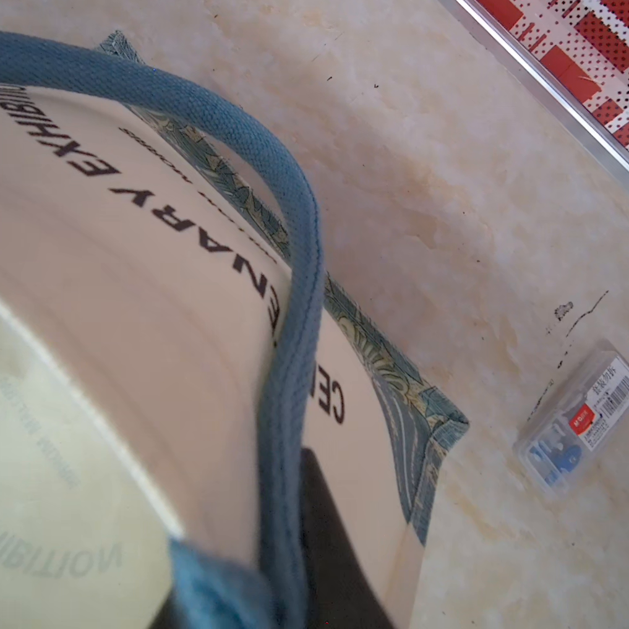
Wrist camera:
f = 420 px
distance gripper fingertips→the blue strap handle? 3.8 cm.
